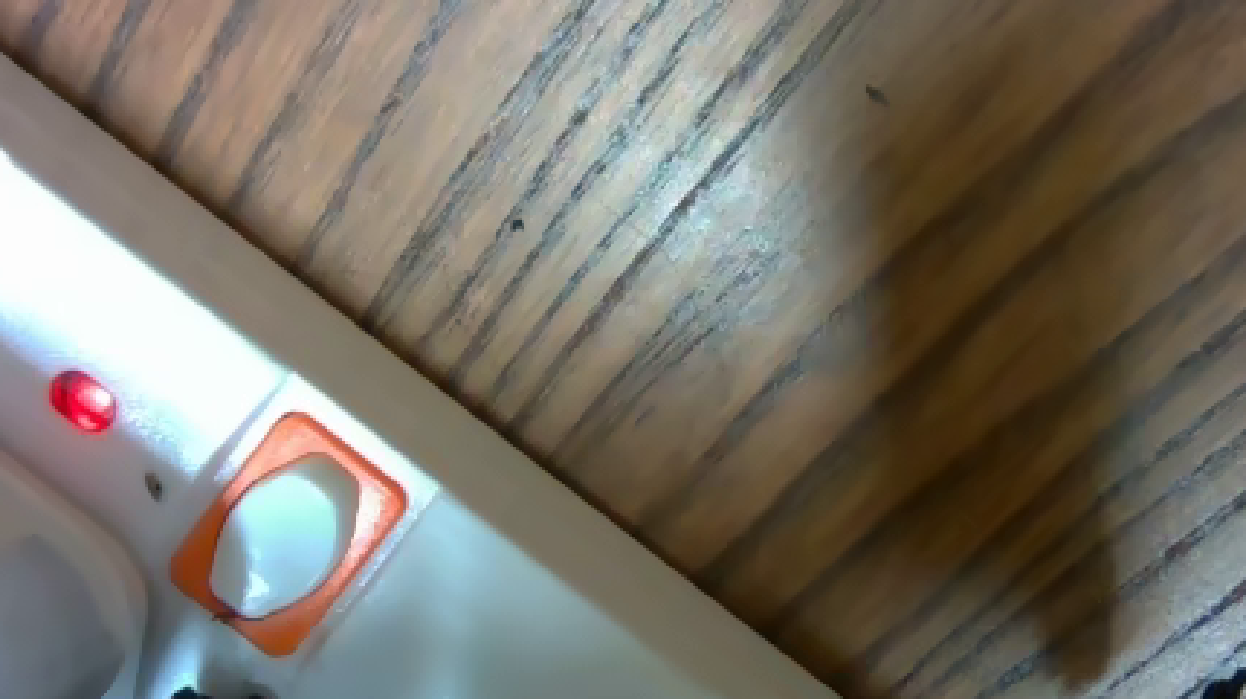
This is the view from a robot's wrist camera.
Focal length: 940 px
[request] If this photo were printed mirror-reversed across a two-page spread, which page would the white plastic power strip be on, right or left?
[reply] right
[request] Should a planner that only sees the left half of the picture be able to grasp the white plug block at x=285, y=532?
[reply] yes
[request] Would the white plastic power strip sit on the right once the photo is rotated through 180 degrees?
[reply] yes
